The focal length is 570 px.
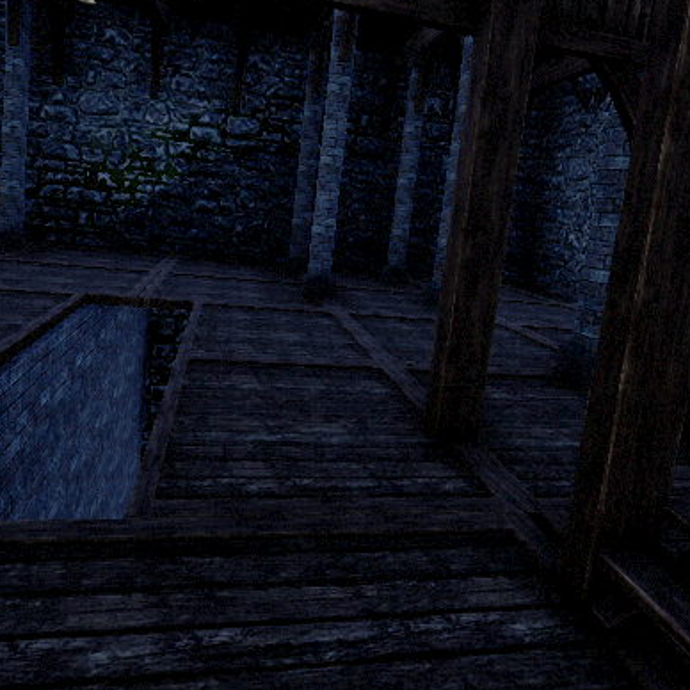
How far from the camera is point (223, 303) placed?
28.5 ft

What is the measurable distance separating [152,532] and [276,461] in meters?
1.06

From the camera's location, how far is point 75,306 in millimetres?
7767

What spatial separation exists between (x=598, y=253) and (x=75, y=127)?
13125 millimetres

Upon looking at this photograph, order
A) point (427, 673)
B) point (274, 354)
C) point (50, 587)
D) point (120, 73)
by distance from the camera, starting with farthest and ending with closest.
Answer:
point (120, 73)
point (274, 354)
point (50, 587)
point (427, 673)

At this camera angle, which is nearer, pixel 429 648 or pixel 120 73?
pixel 429 648

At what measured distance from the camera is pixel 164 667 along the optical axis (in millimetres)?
2131

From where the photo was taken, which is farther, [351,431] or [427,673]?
[351,431]

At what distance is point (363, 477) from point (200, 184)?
1290 centimetres

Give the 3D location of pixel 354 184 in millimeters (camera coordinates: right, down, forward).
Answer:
(284, -4467, 15207)

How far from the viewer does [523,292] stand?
1469cm

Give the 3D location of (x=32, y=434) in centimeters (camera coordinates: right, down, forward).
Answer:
(-327, 90, 622)

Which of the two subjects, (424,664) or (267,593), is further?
(267,593)

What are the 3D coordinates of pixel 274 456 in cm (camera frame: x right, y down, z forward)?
(-45, 70, 384)

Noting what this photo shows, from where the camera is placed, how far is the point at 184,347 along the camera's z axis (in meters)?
6.03

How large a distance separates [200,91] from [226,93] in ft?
2.21

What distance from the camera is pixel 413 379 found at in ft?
19.0

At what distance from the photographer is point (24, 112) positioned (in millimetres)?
11496

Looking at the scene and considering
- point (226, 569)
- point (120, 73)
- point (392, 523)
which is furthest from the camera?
point (120, 73)

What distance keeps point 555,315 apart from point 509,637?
389 inches

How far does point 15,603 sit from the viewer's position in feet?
7.72

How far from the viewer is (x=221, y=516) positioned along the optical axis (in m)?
3.04

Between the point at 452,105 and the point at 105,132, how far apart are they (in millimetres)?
9329
